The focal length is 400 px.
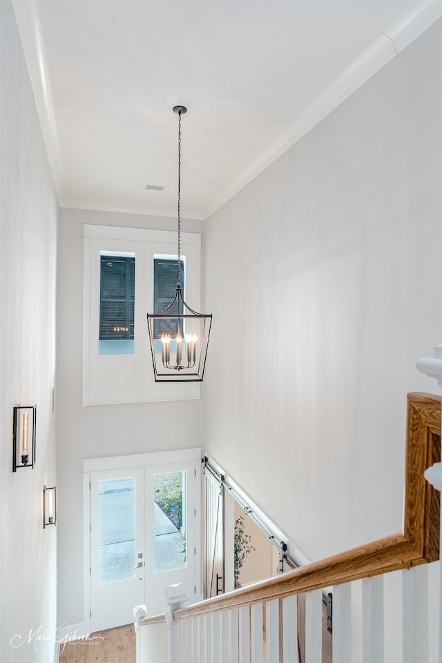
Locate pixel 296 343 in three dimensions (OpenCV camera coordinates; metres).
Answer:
(0.54, 0.08, 2.88)

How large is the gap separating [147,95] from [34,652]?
3393mm

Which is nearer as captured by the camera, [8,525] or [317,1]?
[8,525]

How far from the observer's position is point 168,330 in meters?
4.99

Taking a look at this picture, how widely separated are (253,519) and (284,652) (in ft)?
8.85

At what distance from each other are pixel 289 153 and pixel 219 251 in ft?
5.63

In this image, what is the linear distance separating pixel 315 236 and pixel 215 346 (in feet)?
7.43

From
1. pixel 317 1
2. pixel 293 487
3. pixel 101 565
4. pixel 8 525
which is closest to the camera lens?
pixel 8 525

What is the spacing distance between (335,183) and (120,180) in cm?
244

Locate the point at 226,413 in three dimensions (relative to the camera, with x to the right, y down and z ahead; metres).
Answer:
(0.06, 0.88, 4.36)

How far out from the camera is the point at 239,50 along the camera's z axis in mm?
2154

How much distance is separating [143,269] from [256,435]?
2489 millimetres

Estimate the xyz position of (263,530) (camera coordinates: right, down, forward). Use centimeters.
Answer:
(36, 168, 339)

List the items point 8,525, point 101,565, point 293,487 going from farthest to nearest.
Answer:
point 101,565
point 293,487
point 8,525

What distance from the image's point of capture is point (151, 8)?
74.1 inches

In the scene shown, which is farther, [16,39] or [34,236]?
[34,236]

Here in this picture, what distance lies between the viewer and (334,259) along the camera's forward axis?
8.05 feet

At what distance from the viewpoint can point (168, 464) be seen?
509 centimetres

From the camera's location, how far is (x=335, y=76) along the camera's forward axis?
235cm

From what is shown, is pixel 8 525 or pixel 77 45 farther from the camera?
pixel 77 45

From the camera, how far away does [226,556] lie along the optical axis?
448cm

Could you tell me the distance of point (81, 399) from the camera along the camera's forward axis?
4.70 meters

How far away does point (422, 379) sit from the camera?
1.83 meters
